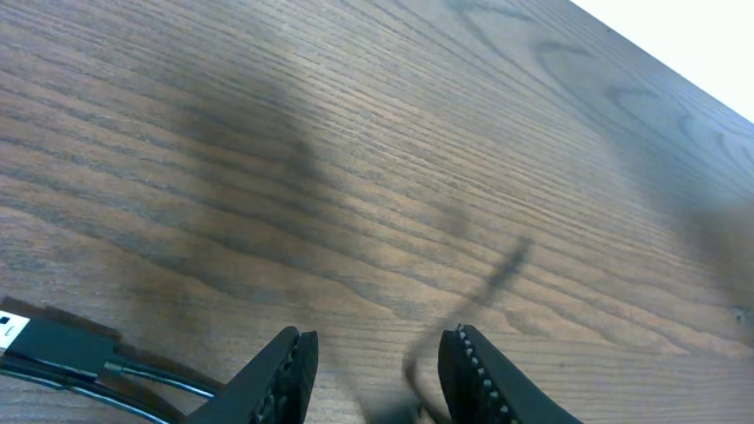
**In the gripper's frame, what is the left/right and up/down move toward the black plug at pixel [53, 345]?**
left by 0.110 m / down by 0.025 m

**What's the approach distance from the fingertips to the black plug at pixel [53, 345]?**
0.024 m

